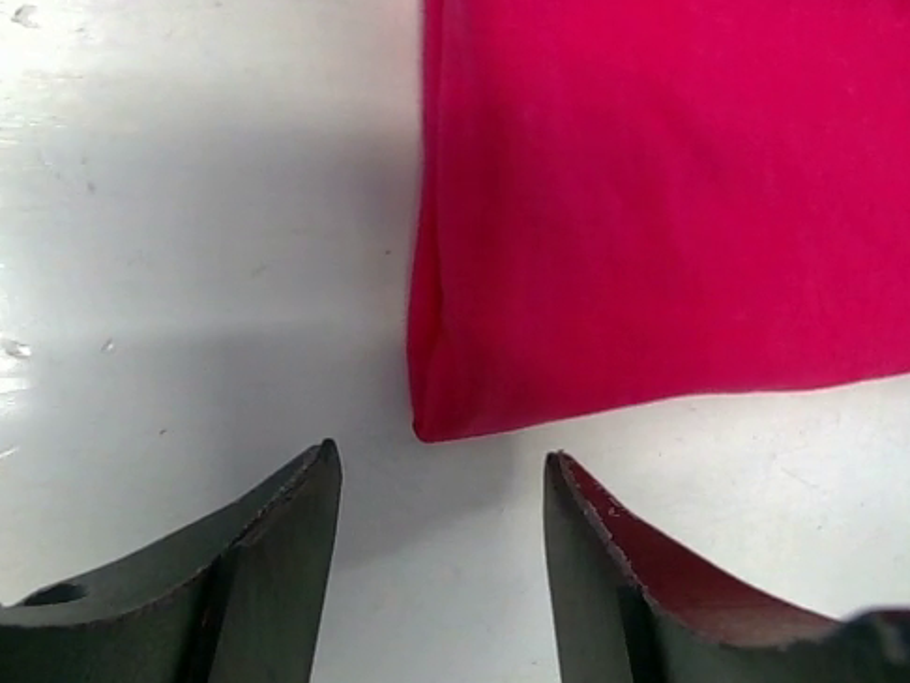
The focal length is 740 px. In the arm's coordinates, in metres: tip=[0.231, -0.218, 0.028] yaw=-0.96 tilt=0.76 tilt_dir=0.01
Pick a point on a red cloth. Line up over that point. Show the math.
Red cloth: at (740, 158)
Going straight down, the gripper lands at: (402, 436)
Gap right in the image ≈ 0.087 m
Gap up in the image ≈ 0.061 m
Image right, in the arm's axes = (cos(yaw), sin(yaw)) = (cos(-0.96), sin(-0.96)) = (0.574, -0.819)
Image up, in the arm's axes = (-sin(yaw), cos(yaw)) = (0.819, 0.574)
Move = gap right × image right + gap up × image up = 0.087 × (0.574, -0.819) + 0.061 × (0.819, 0.574) = (0.100, -0.036) m
New position = tip + move = (0.231, -0.218) + (0.100, -0.036) = (0.331, -0.254) m
Distance to move = √(0.100² + (-0.036)²) = 0.106 m
Lined up to begin with (within 0.02 m)? 0.106 ≥ 0.02, so no
